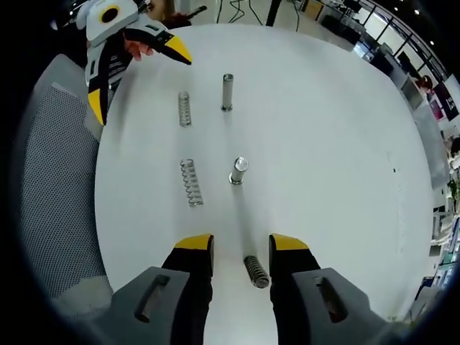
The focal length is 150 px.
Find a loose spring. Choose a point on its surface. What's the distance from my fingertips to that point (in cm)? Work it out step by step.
Where the fingertips would meet: pixel (240, 239), depth ≈ 12.5 cm
Loose spring: pixel (190, 182), depth ≈ 16.8 cm
Ahead = object depth - fingertip depth = 16.8 - 12.5 = 4.3 cm
Right of the fingertips ≈ -5.5 cm
Down from the fingertips ≈ -4.8 cm
Distance = √(ahead² + right² + down²) = √(4.3² + (-5.5)² + (-4.8)²) = 8.5 cm
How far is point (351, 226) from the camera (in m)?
0.17
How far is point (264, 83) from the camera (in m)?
0.22
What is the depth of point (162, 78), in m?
0.21
